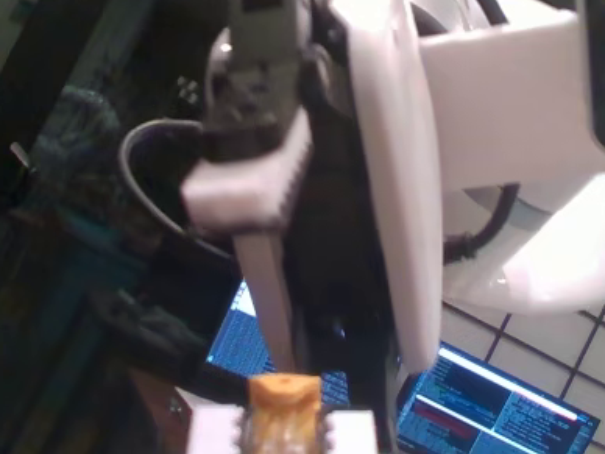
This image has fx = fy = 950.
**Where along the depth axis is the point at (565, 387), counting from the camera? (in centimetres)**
271.1 cm

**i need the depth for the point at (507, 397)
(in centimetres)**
235.0 cm

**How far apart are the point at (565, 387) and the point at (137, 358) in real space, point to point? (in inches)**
47.8 in

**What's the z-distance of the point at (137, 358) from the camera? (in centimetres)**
271.4 cm

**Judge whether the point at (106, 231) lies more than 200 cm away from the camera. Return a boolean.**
true

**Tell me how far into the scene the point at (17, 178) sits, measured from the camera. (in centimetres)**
230.0 cm

